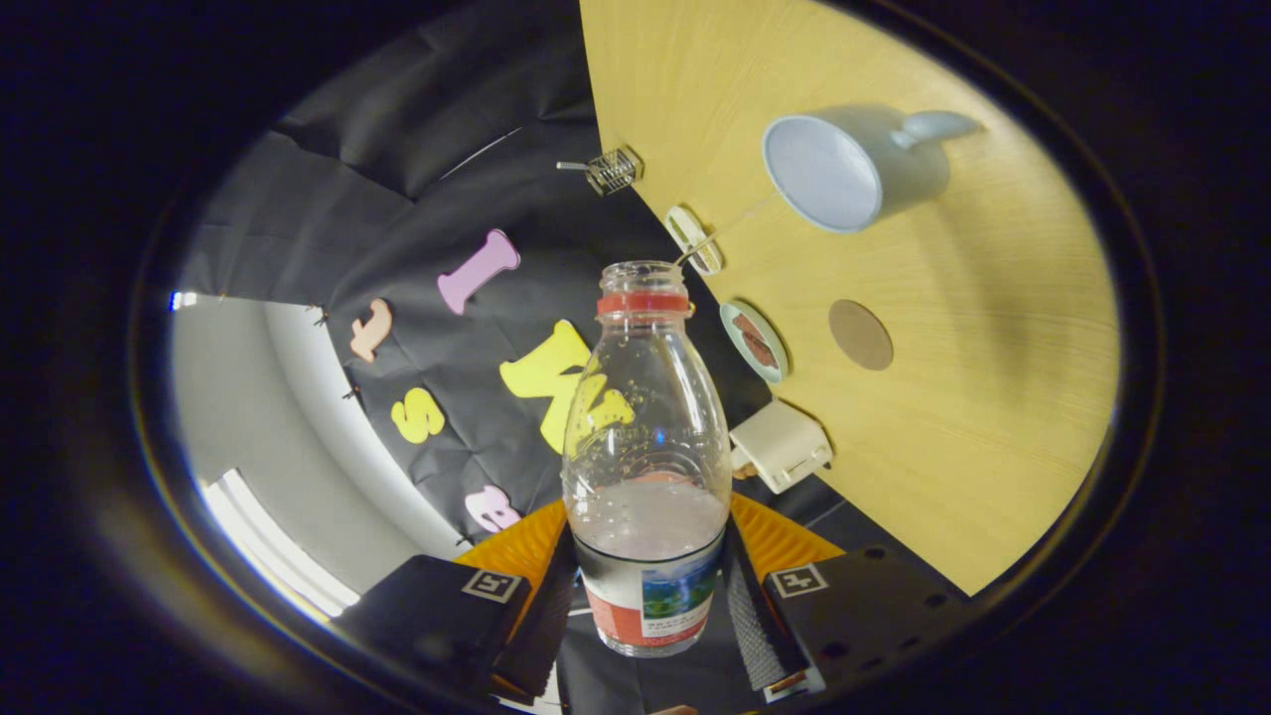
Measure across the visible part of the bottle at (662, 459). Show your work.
Physical size ≈ 5.3 cm
Endpoints: (563, 459), (729, 459)
Size in pixels = 729 - 563 = 166 px
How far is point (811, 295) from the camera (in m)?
0.361
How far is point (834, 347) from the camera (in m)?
0.385
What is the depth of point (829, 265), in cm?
28.2
